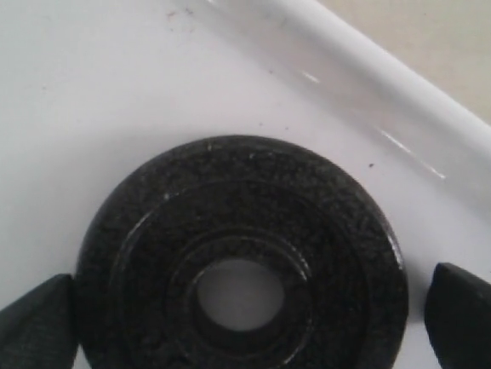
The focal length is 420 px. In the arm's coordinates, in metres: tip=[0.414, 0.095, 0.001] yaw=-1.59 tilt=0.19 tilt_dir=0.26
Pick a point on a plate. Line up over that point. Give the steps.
Plate: at (343, 256)
Spot straight below the gripper: (262, 299)
Offset right in the picture ≈ 0.023 m
Offset up in the picture ≈ 0.015 m
Picture right, in the arm's axes = (cos(yaw), sin(yaw)) = (cos(-1.59), sin(-1.59)) = (-0.019, -1.000)
Picture up, in the arm's axes = (-sin(yaw), cos(yaw)) = (1.000, -0.019)
Move = offset right * picture right + offset up * picture up = 0.023 * (-0.019, -1.000) + 0.015 * (1.000, -0.019) = (0.015, -0.023) m
New position = tip + move = (0.414, 0.095) + (0.015, -0.023) = (0.429, 0.072) m
Length of the move = sqrt(0.015^2 + (-0.023)^2) = 0.027 m
Lined up before moving (within 0.02 m)? 0.027 >= 0.02, so no
